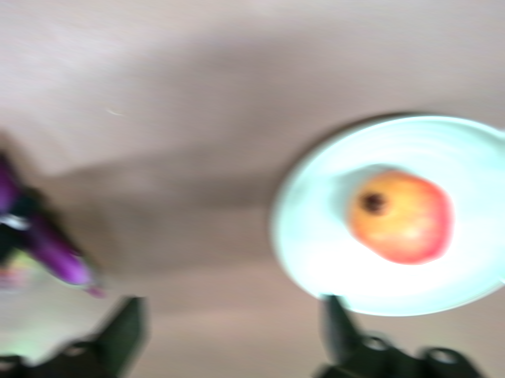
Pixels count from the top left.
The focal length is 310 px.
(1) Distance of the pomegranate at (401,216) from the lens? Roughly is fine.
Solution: 22cm
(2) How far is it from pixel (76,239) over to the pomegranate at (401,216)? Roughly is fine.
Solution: 38cm
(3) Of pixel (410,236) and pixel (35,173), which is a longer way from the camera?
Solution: pixel (35,173)
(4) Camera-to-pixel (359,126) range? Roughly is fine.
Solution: 26cm
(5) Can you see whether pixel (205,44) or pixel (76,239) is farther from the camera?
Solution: pixel (76,239)
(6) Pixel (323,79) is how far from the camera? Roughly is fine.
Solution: 25cm
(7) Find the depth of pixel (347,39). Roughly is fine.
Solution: 23cm
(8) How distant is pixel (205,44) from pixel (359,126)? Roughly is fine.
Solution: 15cm
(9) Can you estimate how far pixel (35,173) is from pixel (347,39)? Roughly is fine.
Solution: 36cm
